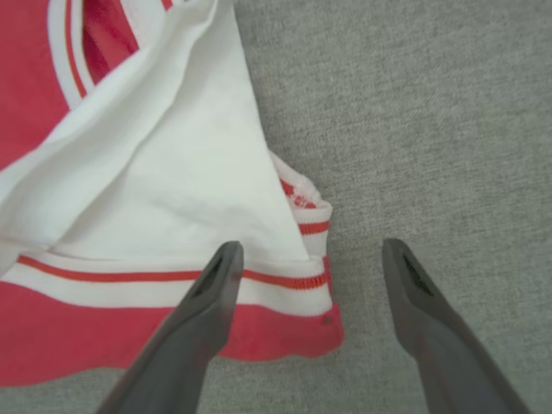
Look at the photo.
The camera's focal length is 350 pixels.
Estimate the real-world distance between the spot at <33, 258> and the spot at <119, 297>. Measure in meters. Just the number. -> 0.034
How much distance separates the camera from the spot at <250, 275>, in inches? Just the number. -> 4.2
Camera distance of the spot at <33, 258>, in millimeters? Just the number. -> 123
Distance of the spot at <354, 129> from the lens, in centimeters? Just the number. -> 11.4
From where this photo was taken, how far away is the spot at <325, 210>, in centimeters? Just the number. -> 11.0
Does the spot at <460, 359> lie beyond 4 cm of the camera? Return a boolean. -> True
